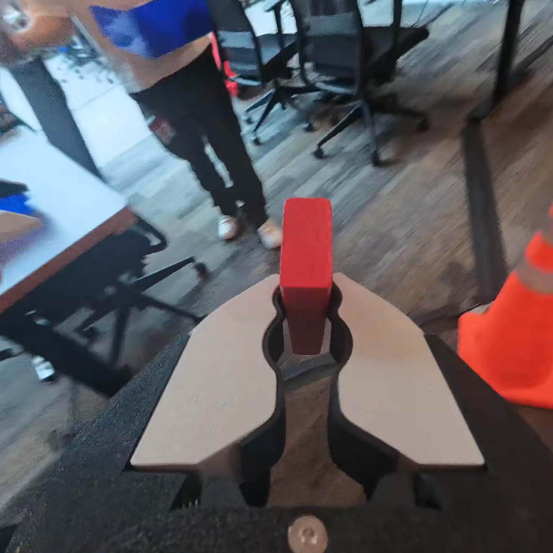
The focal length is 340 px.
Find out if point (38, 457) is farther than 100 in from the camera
no
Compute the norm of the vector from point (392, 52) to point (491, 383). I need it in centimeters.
152.0 cm
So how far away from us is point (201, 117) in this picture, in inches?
54.4 in
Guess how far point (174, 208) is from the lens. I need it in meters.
2.331 m
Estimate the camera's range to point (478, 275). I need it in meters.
1.248 m
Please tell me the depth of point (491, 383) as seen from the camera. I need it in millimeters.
944 mm
